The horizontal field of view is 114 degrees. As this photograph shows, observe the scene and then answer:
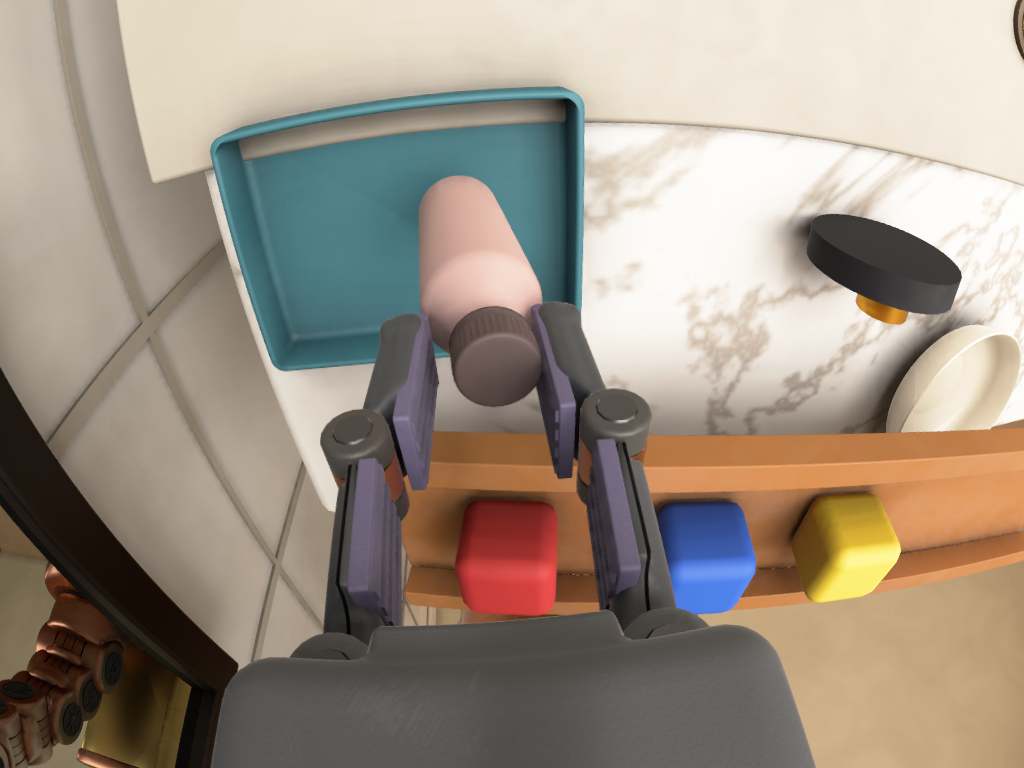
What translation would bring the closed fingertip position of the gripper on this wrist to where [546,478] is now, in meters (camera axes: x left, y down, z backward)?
(-0.023, 0.046, -0.095)

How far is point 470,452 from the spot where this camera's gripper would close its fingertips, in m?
0.105

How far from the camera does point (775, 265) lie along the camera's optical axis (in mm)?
299

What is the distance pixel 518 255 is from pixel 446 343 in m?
0.033

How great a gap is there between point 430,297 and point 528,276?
0.028 m

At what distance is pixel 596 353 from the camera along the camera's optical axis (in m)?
0.332

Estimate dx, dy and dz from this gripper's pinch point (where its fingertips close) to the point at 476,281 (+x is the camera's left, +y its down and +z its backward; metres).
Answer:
(0.002, -0.024, 0.003)

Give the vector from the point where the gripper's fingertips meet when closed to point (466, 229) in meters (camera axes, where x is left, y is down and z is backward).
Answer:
(0.007, -0.045, -0.016)

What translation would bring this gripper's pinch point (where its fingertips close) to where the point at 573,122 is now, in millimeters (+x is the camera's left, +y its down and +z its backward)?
(-36, -120, -81)

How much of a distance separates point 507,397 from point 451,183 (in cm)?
11.7

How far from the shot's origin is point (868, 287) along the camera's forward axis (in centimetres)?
21.8

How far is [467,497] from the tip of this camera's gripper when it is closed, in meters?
0.160

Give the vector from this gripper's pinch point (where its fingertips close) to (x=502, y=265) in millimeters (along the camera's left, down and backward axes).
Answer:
(-5, -30, 0)

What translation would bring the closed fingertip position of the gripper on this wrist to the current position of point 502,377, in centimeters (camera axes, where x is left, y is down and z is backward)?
(-0.5, 0.1, 1.4)

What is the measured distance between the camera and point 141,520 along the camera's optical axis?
1.239ft

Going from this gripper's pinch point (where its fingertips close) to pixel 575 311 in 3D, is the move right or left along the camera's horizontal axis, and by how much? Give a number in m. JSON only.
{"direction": "right", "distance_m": 0.024}

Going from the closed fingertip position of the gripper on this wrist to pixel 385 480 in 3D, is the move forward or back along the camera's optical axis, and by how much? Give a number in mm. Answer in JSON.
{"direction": "back", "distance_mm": 32}

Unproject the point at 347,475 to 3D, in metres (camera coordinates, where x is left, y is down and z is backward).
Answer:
(0.031, 0.017, -0.093)

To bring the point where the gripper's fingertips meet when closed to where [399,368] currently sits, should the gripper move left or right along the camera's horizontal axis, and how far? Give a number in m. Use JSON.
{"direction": "left", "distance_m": 0.019}

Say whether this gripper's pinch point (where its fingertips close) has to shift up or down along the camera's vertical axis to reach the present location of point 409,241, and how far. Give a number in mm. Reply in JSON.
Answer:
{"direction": "up", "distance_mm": 76}
